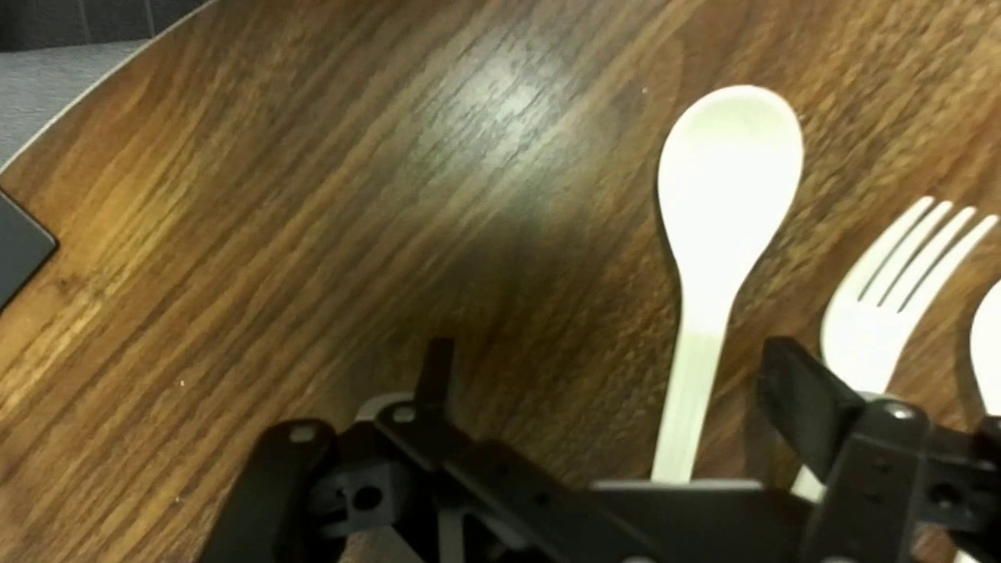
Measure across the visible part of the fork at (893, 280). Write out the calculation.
True size: about 2.4 cm
Edge pixels: (859, 258), (929, 305)
Size in the image = sqrt((929 - 859)^2 + (305 - 258)^2) = 84 px
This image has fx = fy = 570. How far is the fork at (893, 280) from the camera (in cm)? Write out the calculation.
Distance = focal length * true size / size in the image = 570 * 2.4 / 84 = 16.3 cm
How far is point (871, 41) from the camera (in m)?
0.156
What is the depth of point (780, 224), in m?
0.164
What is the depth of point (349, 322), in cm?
16.8
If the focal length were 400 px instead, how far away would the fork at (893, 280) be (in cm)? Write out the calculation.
Distance = focal length * true size / size in the image = 400 * 2.4 / 84 = 11.4 cm
